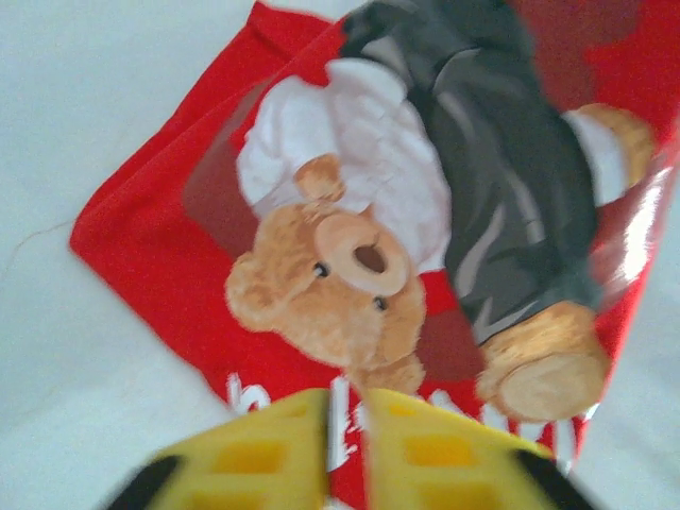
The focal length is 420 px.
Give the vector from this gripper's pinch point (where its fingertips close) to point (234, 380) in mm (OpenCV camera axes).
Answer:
(-69, 46, 172)

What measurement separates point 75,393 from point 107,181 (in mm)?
150

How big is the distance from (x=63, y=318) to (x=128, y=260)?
0.175 feet

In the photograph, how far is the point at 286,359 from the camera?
27.4 centimetres

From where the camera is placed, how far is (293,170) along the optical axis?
21.2 cm

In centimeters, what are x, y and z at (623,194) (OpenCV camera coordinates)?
(10.1, -2.1, 14.8)

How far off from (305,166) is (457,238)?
8.2 cm

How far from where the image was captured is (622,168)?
14.6 cm

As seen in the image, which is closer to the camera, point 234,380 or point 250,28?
point 234,380

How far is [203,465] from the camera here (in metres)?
0.062

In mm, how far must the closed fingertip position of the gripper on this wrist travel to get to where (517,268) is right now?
113

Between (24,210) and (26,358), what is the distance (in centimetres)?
10.5

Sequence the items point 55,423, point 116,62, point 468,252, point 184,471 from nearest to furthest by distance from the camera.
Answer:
point 184,471 → point 468,252 → point 55,423 → point 116,62

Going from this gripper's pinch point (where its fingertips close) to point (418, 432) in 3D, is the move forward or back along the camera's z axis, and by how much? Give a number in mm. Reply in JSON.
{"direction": "back", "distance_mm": 22}

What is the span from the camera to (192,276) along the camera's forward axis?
0.933 ft

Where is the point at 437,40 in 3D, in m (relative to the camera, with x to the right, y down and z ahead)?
(0.039, -0.086, 0.167)

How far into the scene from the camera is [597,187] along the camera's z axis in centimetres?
15.1

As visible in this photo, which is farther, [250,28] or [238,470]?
[250,28]

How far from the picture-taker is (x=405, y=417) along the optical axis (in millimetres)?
77

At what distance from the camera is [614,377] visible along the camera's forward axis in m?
0.325

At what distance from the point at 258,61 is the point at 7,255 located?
25.3 centimetres

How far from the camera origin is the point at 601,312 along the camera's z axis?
173 mm

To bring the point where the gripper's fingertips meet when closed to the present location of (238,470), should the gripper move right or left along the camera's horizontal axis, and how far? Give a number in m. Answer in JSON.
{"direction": "left", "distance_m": 0.018}

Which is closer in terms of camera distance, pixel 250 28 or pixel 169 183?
pixel 169 183

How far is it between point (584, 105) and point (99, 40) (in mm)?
385

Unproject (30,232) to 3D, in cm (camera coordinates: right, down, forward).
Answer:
(-21.5, -1.5, 28.7)

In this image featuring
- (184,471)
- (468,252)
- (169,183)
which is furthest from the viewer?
(169,183)
